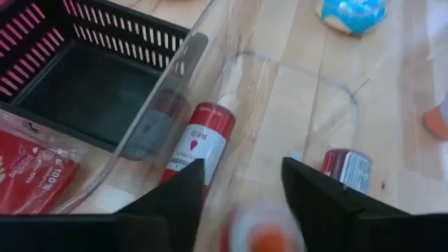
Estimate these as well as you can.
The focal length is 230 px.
### How far away from the viewer does the blurred red-and-white bottle at column 259, row 234 sit?
A. 17.8 cm B. 9.8 cm
A.

### depth from camera for pixel column 387, row 51
A. 15.7 cm B. 8.6 cm C. 29.0 cm
C.

### Less than 37 cm between the lens and pixel column 305, row 85?
A. Yes B. No
A.

### What's the 3D distance the blurred red-and-white bottle at column 259, row 234 to pixel column 305, row 85?
A. 16.2 cm B. 27.5 cm C. 46.6 cm
A.

### Distance of pixel column 377, row 140 from the lens?
A. 22.9 cm B. 79.7 cm C. 42.7 cm D. 148.7 cm
A.

